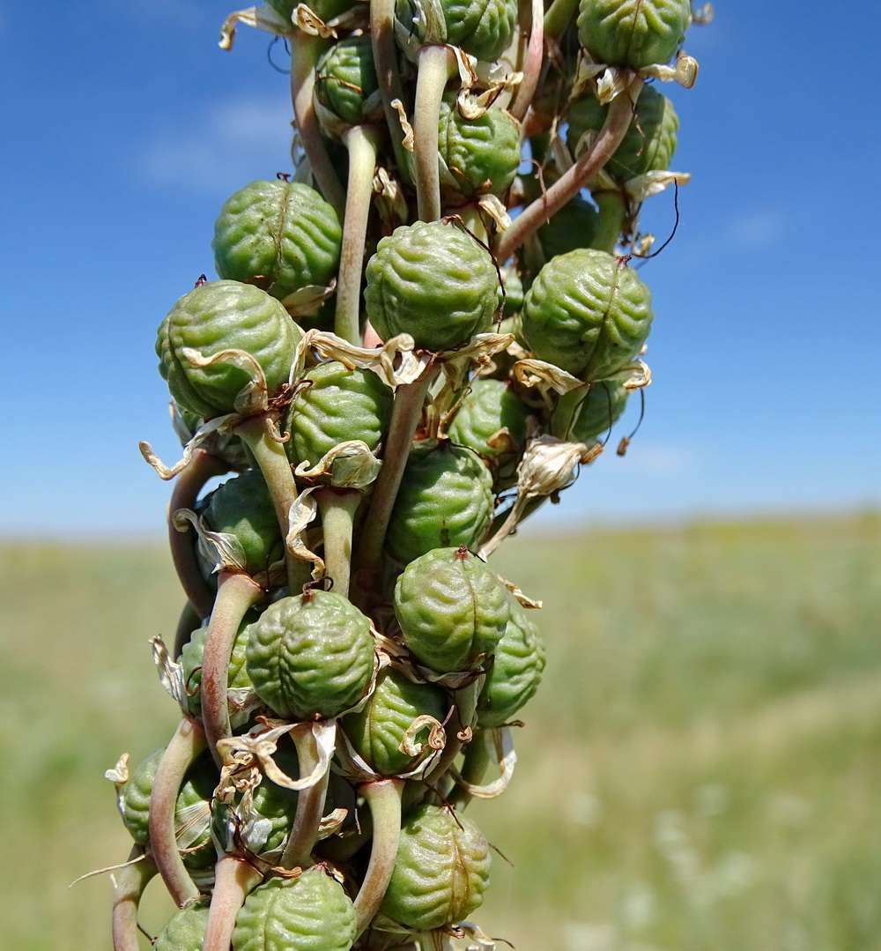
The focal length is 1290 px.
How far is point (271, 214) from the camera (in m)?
0.113
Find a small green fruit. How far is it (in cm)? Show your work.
Location: (310, 655)
Endpoints: (270, 708), (351, 604)
Span in pixels = sqrt((351 - 270)^2 + (708 - 604)^2) = 132 px
Real span ≈ 1.0 cm
Depth = focal length * real span / span in pixels = 1290 * 1.0 / 132 = 9.8 cm
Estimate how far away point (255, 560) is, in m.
0.109
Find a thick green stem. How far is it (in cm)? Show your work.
Location: (354, 230)
Endpoints: (345, 338), (364, 125)
Span in pixels = sqrt((364 - 345)^2 + (338 - 125)^2) = 214 px
Real span ≈ 1.9 cm
Depth = focal length * real span / span in pixels = 1290 * 1.9 / 214 = 11.5 cm
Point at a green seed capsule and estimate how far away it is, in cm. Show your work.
Location: (217, 334)
Endpoints: (166, 380), (284, 308)
Span in pixels = sqrt((284 - 166)^2 + (380 - 308)^2) = 138 px
Real span ≈ 1.1 cm
Depth = focal length * real span / span in pixels = 1290 * 1.1 / 138 = 10.3 cm
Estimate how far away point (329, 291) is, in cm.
11.7
